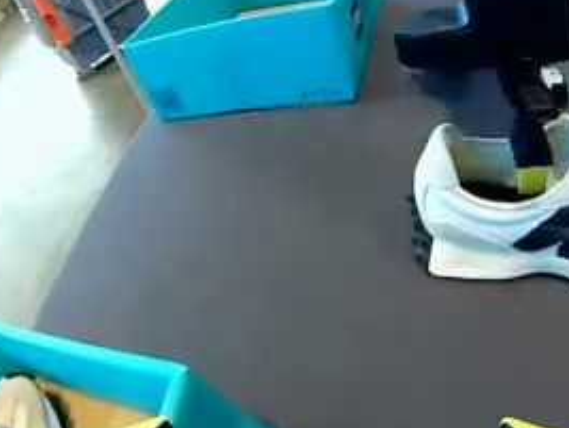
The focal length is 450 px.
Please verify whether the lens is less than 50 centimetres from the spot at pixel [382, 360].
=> yep
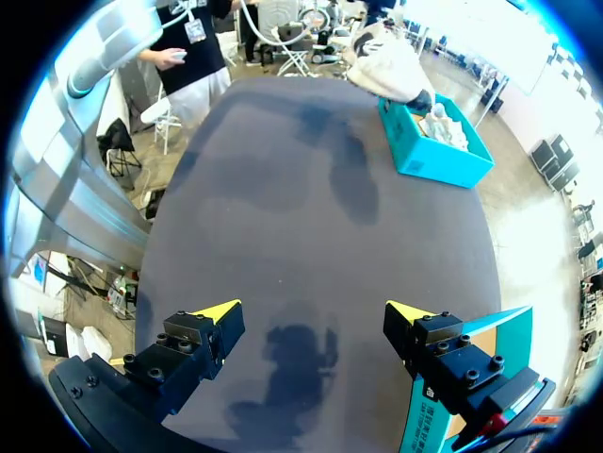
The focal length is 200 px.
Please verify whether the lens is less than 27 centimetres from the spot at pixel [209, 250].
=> nope
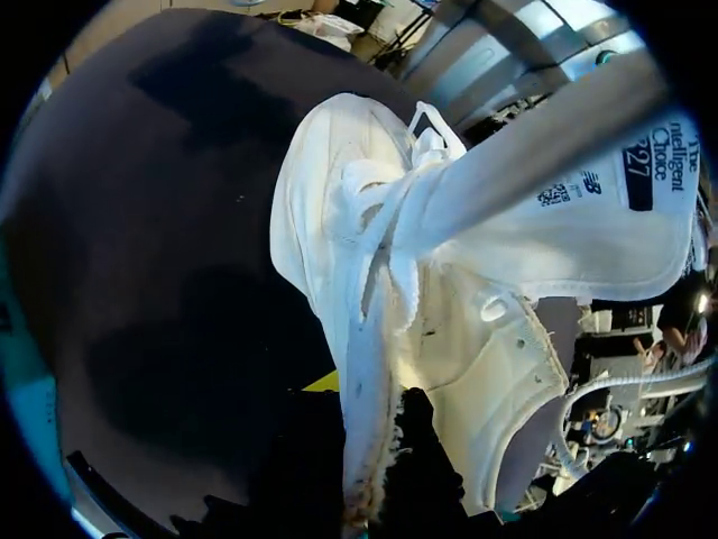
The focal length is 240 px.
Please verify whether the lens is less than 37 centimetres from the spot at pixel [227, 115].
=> yep
